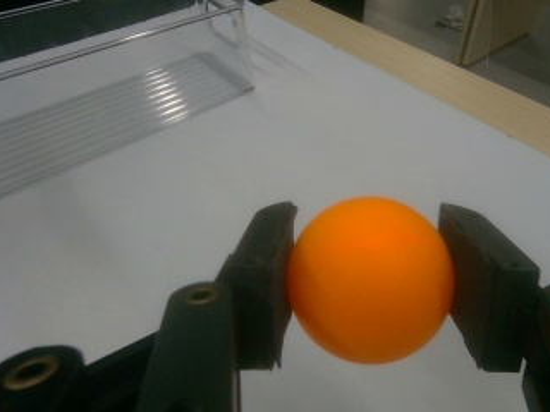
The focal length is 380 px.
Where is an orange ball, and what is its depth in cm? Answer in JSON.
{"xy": [370, 266], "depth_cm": 7.1}
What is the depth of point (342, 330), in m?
0.074
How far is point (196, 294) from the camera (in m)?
0.068
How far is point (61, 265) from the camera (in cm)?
21.5
